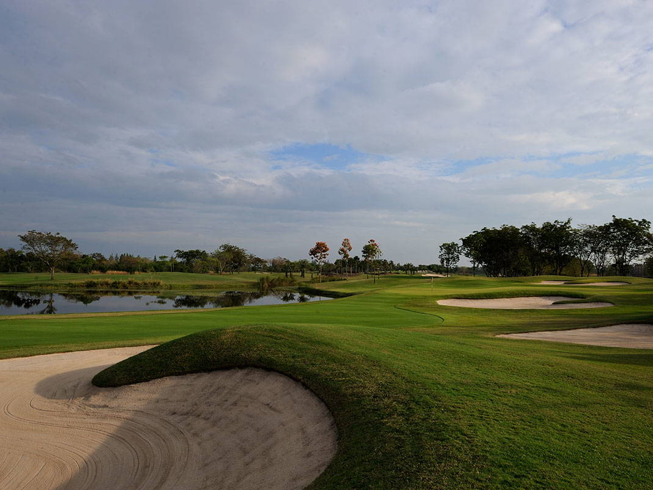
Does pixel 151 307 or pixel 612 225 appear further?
pixel 612 225

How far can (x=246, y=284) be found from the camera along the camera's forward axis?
70.0 meters

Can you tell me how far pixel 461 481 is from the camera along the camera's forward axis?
3.71 m

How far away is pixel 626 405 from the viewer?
5741 mm

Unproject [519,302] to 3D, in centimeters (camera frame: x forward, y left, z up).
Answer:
(3079, -1612, -483)

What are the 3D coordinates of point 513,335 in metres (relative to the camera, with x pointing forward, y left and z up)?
(15.67, -7.97, -3.87)

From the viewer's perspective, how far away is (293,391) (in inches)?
292

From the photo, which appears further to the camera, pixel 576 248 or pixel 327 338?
pixel 576 248

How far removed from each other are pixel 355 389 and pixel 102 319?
19915 millimetres

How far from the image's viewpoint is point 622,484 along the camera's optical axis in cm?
360

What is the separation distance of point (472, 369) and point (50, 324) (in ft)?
67.1

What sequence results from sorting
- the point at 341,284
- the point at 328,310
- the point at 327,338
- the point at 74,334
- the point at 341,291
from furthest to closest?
the point at 341,284 → the point at 341,291 → the point at 328,310 → the point at 74,334 → the point at 327,338

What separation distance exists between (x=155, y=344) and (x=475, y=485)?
13.3m

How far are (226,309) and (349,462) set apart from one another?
23247 mm

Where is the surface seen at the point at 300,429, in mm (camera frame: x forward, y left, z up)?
(6282, 442, -3157)

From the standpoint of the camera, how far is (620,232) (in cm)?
7046

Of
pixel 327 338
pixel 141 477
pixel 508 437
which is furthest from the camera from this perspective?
pixel 327 338

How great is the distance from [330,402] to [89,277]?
7184 centimetres

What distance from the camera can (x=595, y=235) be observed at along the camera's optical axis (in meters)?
73.5

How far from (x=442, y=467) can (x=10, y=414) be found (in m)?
10.0

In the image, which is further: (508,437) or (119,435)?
(119,435)

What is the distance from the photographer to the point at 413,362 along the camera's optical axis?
310 inches

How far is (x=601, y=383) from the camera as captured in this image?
6.80 meters
